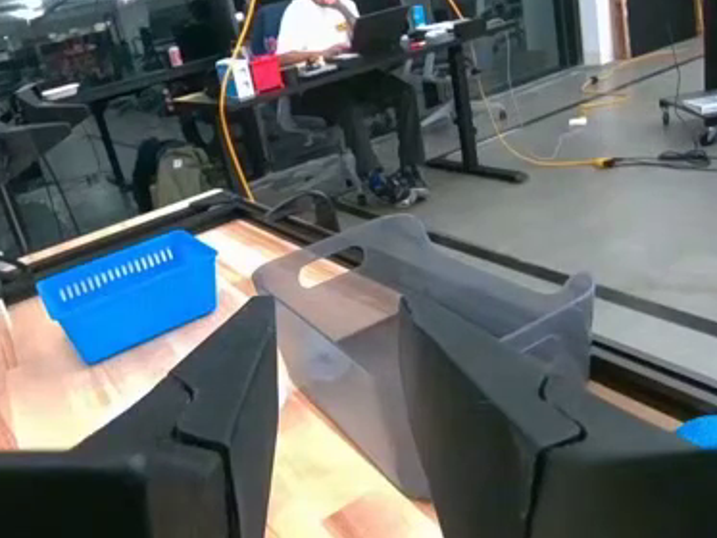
[request] If one sentence says the small blue roll at [714, 431] is not left of centre and another says the small blue roll at [714, 431] is not right of centre, which sentence is wrong, the second or the first?
[reply] the second
[request] Which direction, right or left, do you sweep the small blue roll at [714, 431] to get it farther from the gripper, as the camera sees it?
[reply] right
